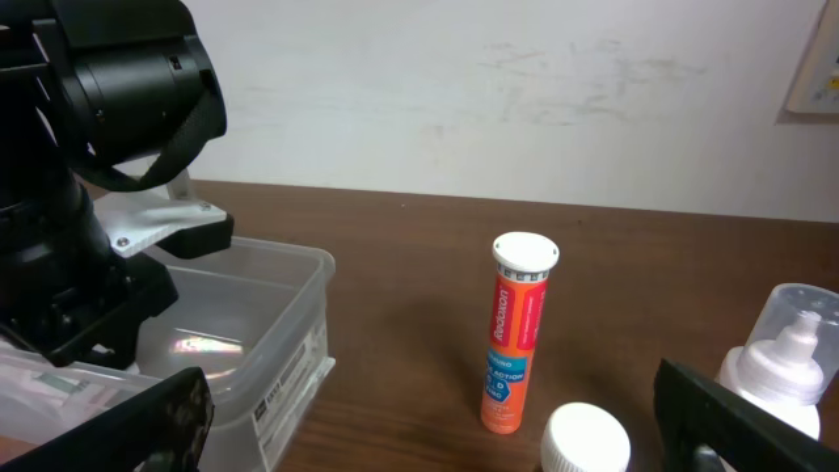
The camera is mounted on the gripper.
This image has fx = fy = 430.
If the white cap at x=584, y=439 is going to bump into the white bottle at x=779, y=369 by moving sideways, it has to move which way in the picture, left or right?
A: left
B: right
B: right
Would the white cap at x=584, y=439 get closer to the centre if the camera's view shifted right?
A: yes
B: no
A: yes
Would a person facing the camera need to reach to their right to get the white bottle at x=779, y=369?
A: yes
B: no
B: no
